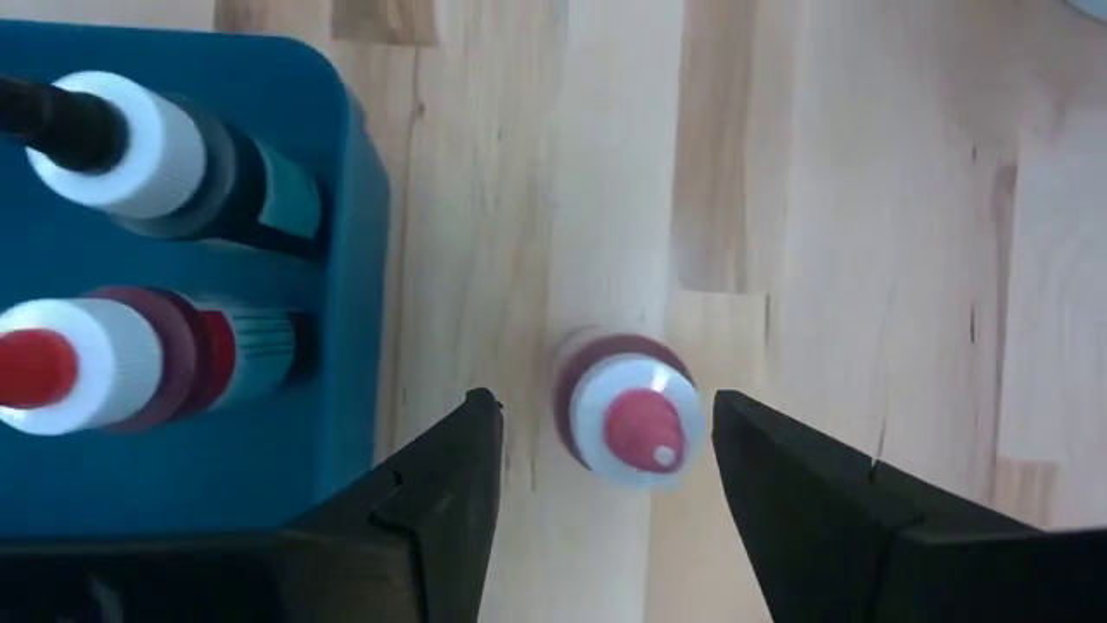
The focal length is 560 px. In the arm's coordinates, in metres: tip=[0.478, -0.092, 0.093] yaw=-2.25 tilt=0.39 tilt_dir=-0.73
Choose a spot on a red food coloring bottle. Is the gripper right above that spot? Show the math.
Red food coloring bottle: pixel (630, 424)
Going straight down, the gripper lands at: (609, 409)
Error right in the picture ≈ 0.003 m
Error up in the picture ≈ -0.002 m
Picture right, in the arm's axes = (cos(yaw), sin(yaw)) = (cos(-2.25), sin(-2.25)) = (-0.628, -0.778)
Picture up, in the arm's axes = (-sin(yaw), cos(yaw)) = (0.778, -0.628)
Move = error right × picture right + error up × picture up = 0.003 × (-0.628, -0.778) + (-0.002) × (0.778, -0.628) = (-0.003, -0.001) m
Target = tip + move = (0.478, -0.092) + (-0.003, -0.001) = (0.475, -0.093) m
Length of the move = √((-0.003)² + (-0.001)²) = 0.003 m
Lined up (within 0.02 m)? 0.003 < 0.02, so yes
